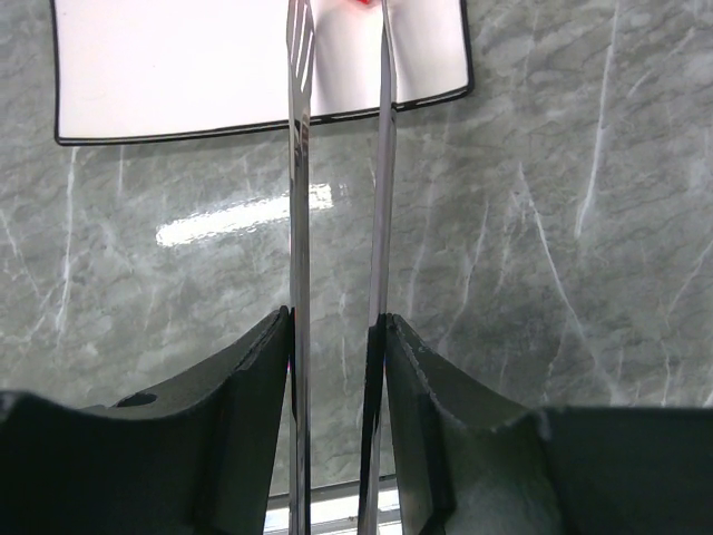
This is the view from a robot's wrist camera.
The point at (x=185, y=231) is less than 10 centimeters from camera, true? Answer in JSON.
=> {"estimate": false}
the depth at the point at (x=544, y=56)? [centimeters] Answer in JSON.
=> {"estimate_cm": 23}
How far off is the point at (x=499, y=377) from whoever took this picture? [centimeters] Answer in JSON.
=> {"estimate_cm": 23}
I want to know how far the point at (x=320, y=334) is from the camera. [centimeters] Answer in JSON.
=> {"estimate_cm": 24}
